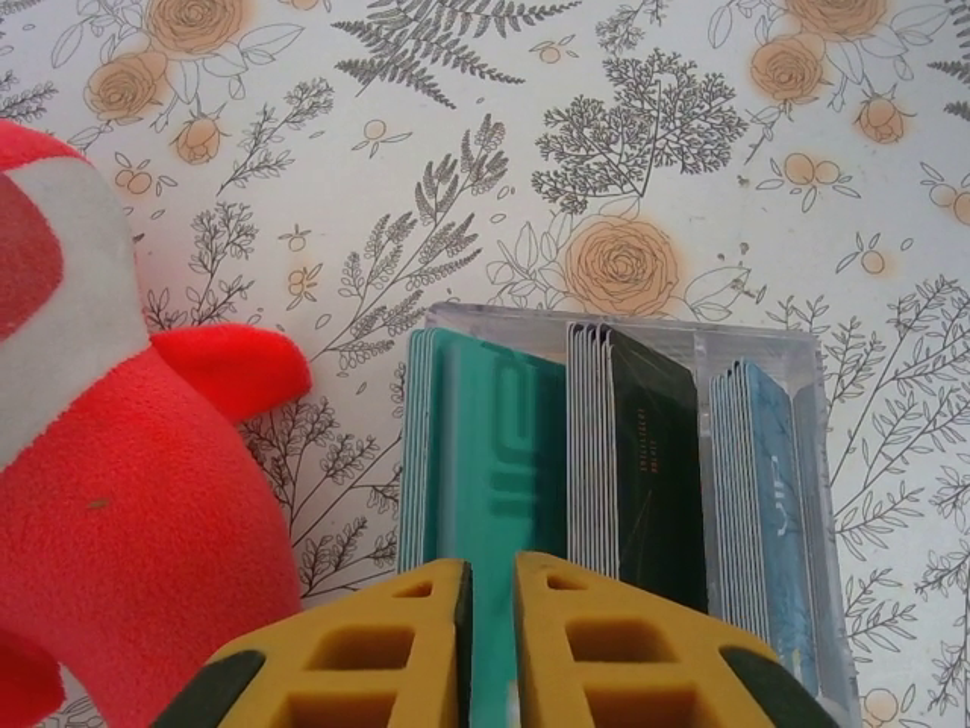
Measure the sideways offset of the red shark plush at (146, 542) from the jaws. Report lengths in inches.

Should be 3.0 inches to the left.

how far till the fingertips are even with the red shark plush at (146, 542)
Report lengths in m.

Roughly 0.031 meters.

